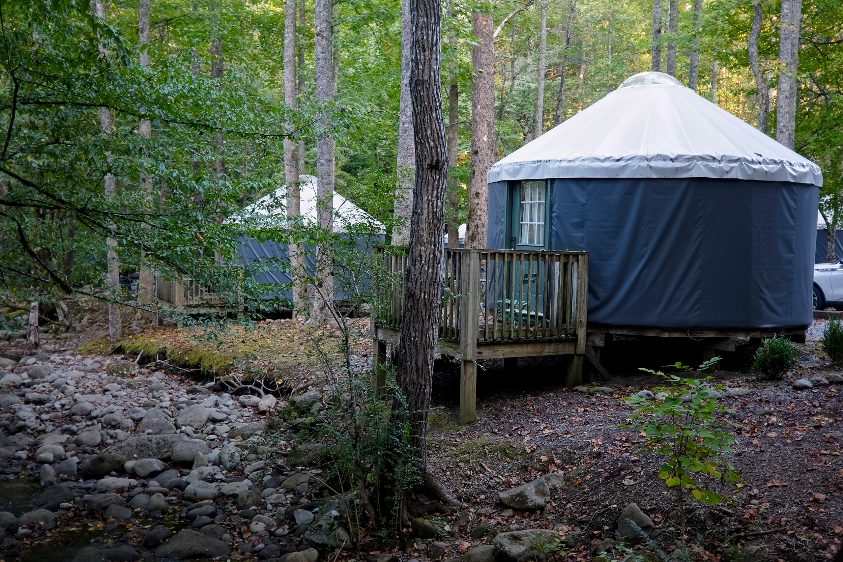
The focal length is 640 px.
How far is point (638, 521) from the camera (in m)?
3.760
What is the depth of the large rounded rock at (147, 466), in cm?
591.4
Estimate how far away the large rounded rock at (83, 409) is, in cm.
774.2
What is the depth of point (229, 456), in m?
6.055
